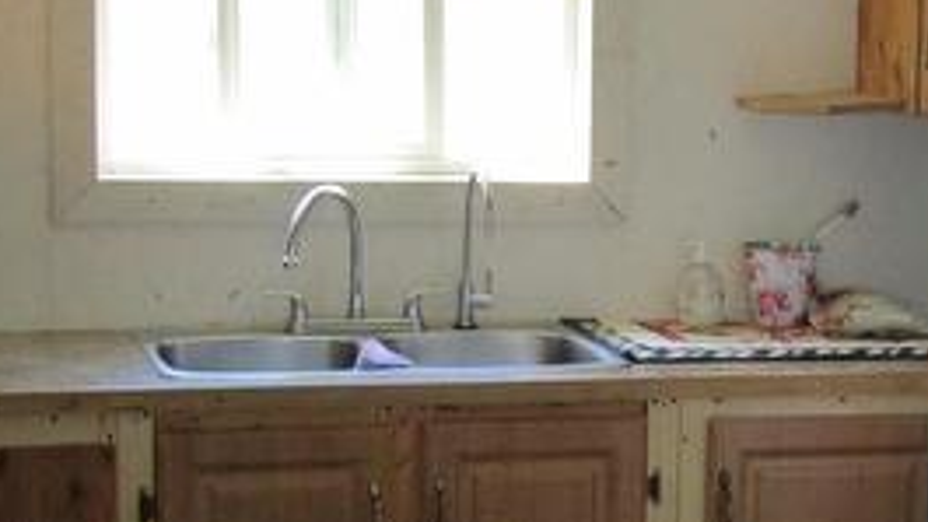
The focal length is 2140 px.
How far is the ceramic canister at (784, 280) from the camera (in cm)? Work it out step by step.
Edges: (779, 242), (779, 330)
Physical span ≈ 15.8 cm
Apparent span = 330 - 242 = 88 px
Depth = focal length * physical span / apparent span = 2140 * 15.8 / 88 = 384.2 cm
